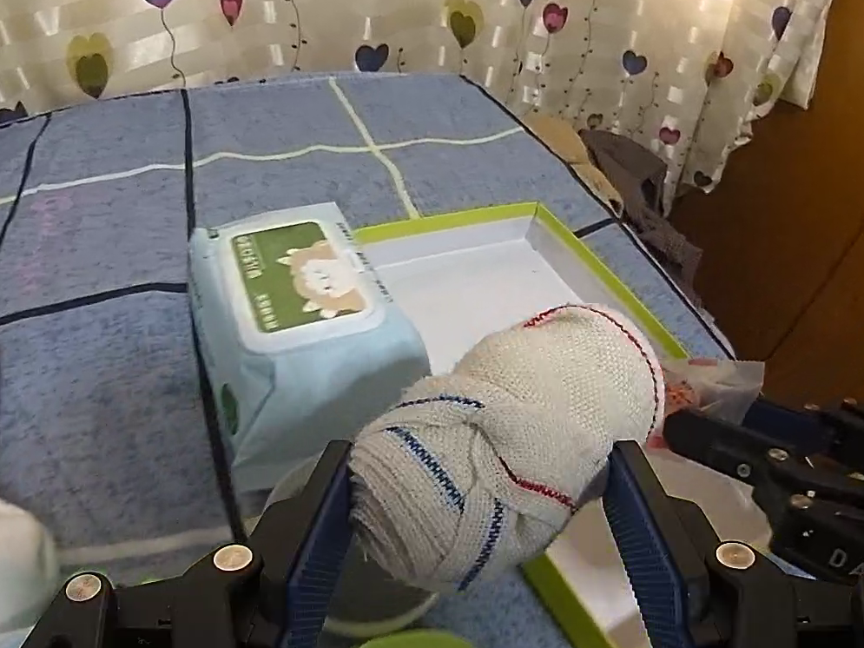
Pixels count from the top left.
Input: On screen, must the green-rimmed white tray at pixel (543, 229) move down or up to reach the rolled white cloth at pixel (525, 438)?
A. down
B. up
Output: A.
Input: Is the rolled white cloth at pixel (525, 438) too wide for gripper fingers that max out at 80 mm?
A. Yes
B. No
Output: B.
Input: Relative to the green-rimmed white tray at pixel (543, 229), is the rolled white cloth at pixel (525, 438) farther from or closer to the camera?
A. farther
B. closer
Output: B.
